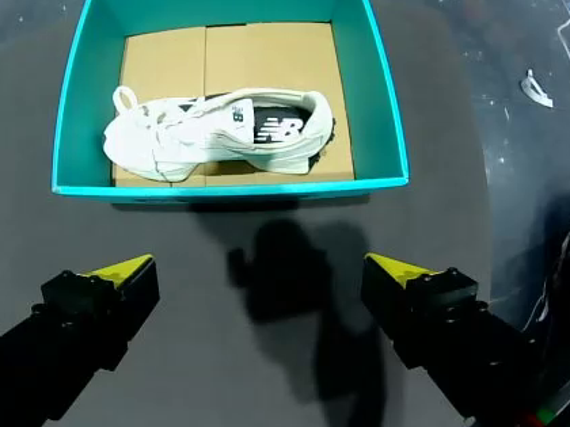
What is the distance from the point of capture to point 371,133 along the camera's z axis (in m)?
0.33

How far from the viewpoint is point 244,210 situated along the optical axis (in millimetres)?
389

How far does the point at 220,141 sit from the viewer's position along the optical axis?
0.28 m

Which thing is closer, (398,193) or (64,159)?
(64,159)

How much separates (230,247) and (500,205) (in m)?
0.49

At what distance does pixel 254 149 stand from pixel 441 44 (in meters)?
0.46

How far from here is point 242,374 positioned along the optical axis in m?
0.38

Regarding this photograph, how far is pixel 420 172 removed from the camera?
0.42 meters

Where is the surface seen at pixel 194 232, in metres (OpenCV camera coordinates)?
(-0.122, 0.028, 0.381)

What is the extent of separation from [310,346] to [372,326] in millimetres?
98

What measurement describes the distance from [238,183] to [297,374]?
303 millimetres

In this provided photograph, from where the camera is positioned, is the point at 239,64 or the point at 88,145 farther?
the point at 239,64

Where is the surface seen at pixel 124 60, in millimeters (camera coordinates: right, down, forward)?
(-259, -238, 362)

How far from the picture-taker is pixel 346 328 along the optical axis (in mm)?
402

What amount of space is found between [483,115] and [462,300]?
537 millimetres

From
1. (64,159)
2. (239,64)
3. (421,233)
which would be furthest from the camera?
(421,233)

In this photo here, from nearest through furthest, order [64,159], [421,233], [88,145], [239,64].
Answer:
[64,159]
[88,145]
[239,64]
[421,233]

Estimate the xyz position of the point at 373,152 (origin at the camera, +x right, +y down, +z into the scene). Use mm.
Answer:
(109, -71, 333)

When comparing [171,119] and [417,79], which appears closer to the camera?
[171,119]

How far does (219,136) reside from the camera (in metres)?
0.28

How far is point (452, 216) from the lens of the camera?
426 millimetres

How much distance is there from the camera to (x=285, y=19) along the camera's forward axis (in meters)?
0.39

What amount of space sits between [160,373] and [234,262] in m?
0.22
